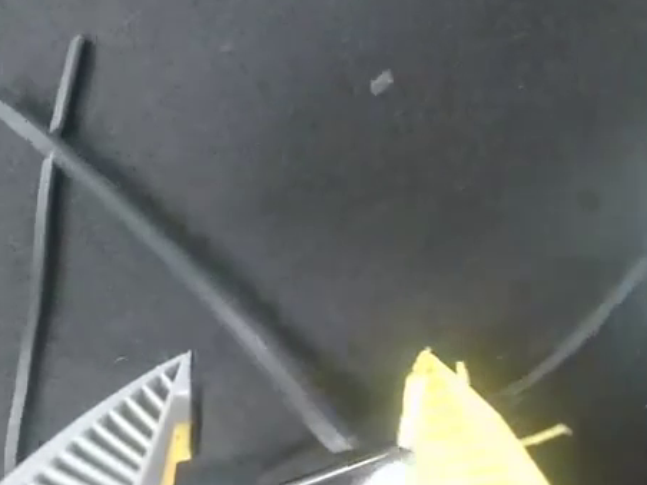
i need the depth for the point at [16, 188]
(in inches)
Close to 6.3 inches.

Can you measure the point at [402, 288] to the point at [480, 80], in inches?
About 2.1 inches, straight-line.

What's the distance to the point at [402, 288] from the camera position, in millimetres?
It's 164 millimetres away.

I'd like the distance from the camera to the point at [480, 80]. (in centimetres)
15.9 centimetres or so.

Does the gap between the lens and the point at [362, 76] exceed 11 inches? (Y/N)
N

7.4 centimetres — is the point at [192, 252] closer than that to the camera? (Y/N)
N

